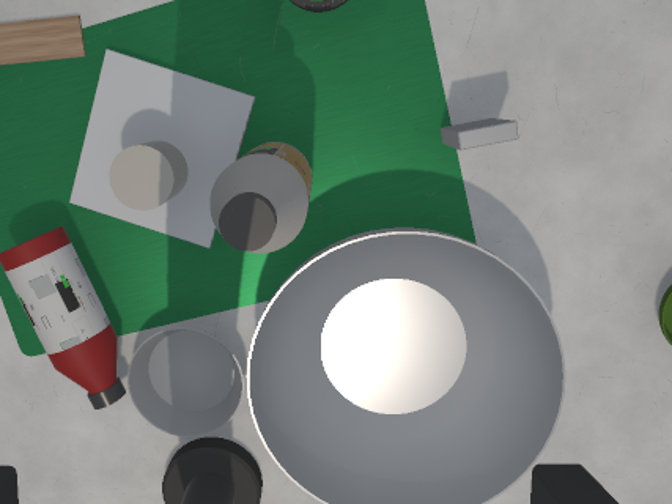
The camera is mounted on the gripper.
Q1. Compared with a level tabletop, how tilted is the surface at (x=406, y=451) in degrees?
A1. 37°

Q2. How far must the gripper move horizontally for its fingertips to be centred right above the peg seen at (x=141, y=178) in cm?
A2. 12.9 cm

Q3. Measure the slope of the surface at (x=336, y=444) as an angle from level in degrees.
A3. 42°

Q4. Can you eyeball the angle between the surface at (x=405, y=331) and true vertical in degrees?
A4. 90°

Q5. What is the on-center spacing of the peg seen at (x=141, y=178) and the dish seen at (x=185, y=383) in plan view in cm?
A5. 17.8 cm

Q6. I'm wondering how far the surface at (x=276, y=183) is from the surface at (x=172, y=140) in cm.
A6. 17.6 cm

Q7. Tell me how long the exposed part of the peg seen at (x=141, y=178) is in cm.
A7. 5.0 cm

